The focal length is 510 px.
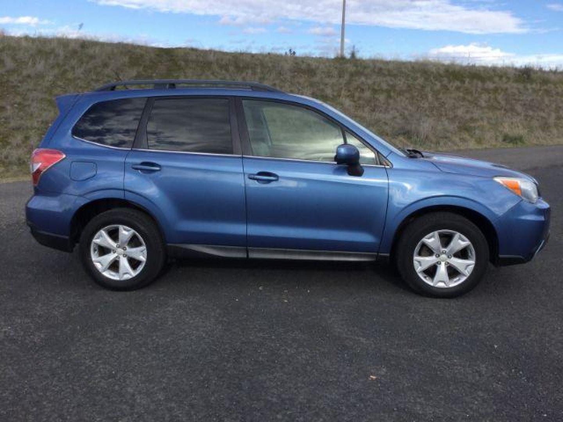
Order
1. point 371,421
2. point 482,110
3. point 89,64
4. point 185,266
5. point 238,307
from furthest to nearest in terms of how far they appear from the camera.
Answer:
point 482,110 → point 89,64 → point 185,266 → point 238,307 → point 371,421

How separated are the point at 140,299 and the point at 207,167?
125 centimetres

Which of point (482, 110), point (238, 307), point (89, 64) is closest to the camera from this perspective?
point (238, 307)

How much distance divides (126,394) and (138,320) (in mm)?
1049

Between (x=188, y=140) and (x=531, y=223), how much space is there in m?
2.95

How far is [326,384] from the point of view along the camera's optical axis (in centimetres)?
296

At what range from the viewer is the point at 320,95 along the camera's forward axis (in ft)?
88.5

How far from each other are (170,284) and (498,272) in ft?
10.5

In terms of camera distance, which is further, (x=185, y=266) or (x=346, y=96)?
(x=346, y=96)

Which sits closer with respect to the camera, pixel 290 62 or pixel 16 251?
pixel 16 251

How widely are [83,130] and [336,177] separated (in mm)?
2253

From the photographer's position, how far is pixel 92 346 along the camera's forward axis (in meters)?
3.41

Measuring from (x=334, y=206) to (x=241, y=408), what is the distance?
193cm

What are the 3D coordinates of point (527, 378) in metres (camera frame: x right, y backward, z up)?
(1.48, -3.05, -1.00)

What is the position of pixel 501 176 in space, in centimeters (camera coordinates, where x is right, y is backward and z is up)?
(185, -427, 29)

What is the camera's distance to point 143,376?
3.03m

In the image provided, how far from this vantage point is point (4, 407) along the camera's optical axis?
8.87ft

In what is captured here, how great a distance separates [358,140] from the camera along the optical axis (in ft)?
14.1

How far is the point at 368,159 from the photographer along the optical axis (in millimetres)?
4258

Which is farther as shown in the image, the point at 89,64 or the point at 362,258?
the point at 89,64

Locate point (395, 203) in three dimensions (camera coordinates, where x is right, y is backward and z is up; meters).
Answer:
(0.93, -4.15, 0.06)

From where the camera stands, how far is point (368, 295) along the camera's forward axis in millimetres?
4367

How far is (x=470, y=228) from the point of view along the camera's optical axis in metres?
4.16
